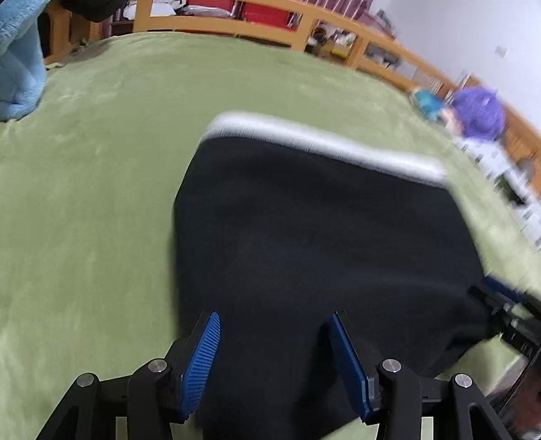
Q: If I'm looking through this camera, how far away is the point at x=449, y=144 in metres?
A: Close to 0.826 metres.
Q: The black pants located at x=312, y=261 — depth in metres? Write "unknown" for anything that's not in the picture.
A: About 0.180 metres from the camera.
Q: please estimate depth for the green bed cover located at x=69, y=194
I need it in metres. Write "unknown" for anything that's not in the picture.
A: Around 0.214 metres.
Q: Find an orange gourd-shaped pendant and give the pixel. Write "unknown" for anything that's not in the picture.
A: unknown
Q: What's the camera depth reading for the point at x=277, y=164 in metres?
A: Its depth is about 0.215 metres.
